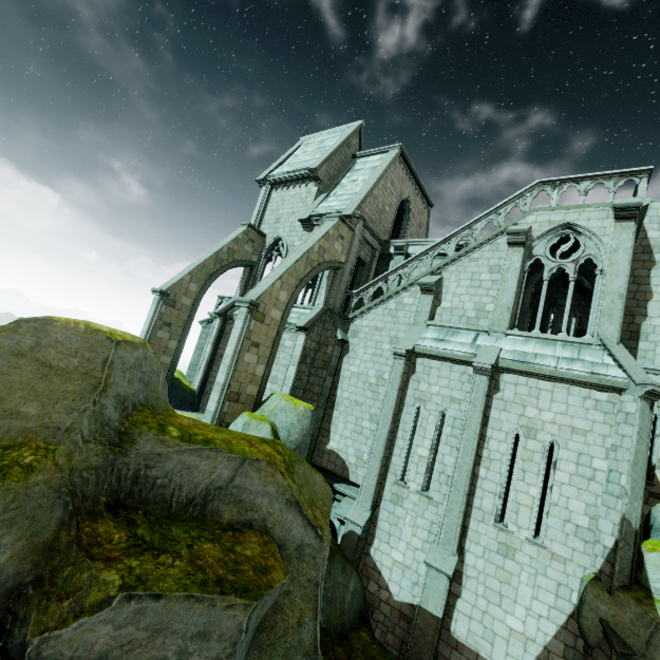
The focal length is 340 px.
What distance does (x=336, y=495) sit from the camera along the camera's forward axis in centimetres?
1392

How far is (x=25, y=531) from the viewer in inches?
153

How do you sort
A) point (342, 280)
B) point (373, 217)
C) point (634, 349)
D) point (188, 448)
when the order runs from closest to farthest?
point (188, 448) → point (634, 349) → point (342, 280) → point (373, 217)

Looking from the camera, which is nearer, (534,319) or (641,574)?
(641,574)

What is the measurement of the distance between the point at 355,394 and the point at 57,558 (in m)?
12.6

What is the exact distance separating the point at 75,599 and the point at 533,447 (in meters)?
11.6

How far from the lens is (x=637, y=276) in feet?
43.8

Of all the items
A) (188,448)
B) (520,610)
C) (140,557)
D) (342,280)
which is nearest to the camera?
(140,557)

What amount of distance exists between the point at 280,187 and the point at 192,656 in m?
23.2

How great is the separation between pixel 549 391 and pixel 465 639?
7922 mm

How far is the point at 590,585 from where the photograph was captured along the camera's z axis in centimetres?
880

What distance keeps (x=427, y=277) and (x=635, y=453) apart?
9235 mm

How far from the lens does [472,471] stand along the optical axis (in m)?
11.0

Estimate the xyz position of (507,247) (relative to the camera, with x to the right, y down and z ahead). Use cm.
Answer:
(710, -330, 1349)

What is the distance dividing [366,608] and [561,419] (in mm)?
8811

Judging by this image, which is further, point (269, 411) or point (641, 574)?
point (269, 411)

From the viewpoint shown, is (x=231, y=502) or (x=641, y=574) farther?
(x=641, y=574)

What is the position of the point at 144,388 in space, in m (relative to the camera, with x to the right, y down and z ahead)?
(-3.62, 1.13, 6.60)

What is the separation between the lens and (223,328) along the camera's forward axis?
67.0 feet

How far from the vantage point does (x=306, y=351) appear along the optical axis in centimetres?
1633

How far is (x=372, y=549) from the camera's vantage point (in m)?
12.3

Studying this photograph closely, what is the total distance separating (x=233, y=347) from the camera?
511 inches

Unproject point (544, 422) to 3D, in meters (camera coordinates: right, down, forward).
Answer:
(6.82, 2.95, 10.68)
